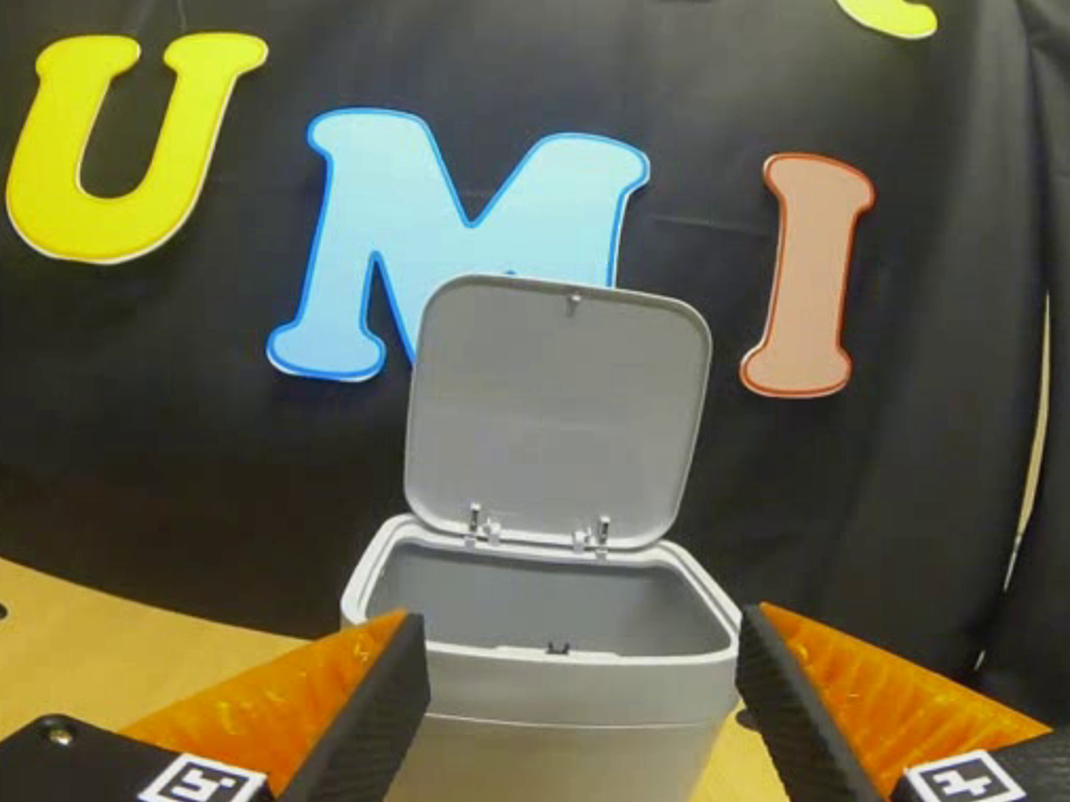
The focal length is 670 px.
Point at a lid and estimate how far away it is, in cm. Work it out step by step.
Pixel: (562, 368)
Edge pixels: (409, 397), (696, 429)
Size in pixels = √((696 − 409)² + (429 − 397)²) = 289 px
True size ≈ 20.0 cm
Distance = focal length × true size / size in pixels = 670 × 20.0 / 289 = 46.4 cm
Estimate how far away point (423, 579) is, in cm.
44.3
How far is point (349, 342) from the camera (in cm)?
62.8
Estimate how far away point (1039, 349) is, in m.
0.748
